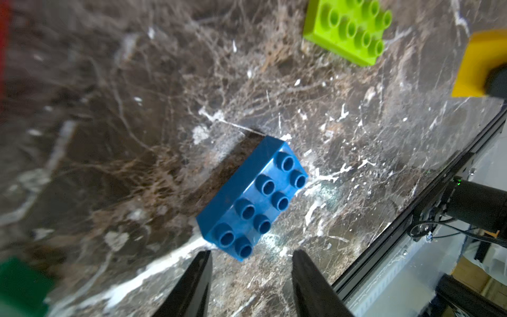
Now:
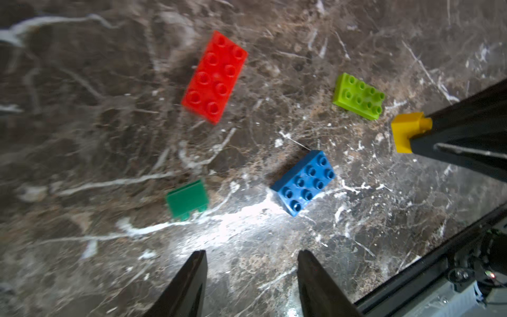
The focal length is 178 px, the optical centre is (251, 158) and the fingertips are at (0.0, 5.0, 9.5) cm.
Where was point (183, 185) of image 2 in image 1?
out of view
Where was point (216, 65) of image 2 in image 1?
out of view
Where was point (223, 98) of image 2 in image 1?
out of view
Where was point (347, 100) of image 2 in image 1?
[330, 31]
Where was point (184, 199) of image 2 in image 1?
out of view
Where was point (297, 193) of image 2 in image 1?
[245, 227]
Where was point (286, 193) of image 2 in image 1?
[220, 238]
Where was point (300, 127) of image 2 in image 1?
[242, 95]
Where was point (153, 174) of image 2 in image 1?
out of view
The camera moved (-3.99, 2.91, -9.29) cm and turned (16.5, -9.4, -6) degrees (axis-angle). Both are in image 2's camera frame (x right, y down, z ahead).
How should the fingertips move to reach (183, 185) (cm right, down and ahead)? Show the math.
In image 1: out of view, so can't triangulate
Depth ≈ 16.2 cm
Right of the camera ≈ -6.2 cm
Down from the camera ≈ 2.3 cm
Offset = (right, down, depth) - fingertips = (-6.2, 2.3, 16.2) - (0.0, 5.0, 9.5) = (-6.2, -2.7, 6.7) cm
Is that point where the fingertips would close? no
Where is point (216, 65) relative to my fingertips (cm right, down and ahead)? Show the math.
In image 1: out of view, so can't triangulate
Depth ≈ 14.6 cm
Right of the camera ≈ -2.8 cm
Down from the camera ≈ -7.2 cm
Offset = (right, down, depth) - fingertips = (-2.8, -7.2, 14.6) - (0.0, 5.0, 9.5) = (-2.8, -12.2, 5.1) cm
Is that point where the fingertips would close? no
